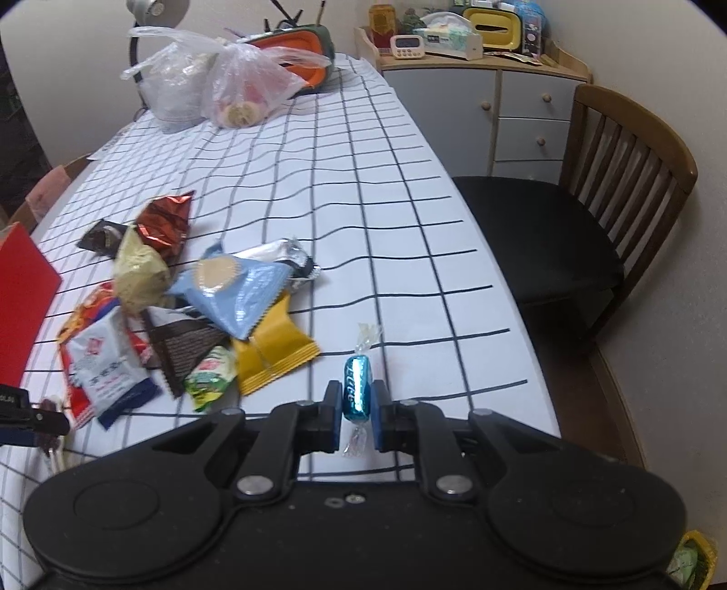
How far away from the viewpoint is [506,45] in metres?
0.658

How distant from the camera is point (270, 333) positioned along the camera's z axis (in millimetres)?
201

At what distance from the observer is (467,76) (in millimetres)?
619

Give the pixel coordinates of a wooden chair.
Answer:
[605,204]

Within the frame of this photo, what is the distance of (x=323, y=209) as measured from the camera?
30.1cm

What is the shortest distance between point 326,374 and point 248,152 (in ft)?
1.199

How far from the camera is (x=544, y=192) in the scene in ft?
2.605

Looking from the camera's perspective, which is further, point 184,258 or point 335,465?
point 184,258

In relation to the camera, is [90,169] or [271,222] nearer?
[271,222]

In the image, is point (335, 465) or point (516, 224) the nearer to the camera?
point (335, 465)

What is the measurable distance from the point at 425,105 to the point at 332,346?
70.1 cm

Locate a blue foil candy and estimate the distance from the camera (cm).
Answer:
(357, 386), 13.1 cm

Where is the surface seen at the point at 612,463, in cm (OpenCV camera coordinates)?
(5.5, 3.4, 5.2)

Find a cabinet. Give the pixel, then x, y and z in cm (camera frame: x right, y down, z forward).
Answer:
(495, 109), at (34.4, -49.6, 68.4)

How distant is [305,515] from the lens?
49mm

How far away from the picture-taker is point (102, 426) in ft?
0.622

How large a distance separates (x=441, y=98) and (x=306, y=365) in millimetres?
732

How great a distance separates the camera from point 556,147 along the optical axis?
2.476ft

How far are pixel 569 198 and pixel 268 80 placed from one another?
80.8 cm

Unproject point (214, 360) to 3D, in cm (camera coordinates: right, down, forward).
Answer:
(-9.3, 3.3, 20.3)
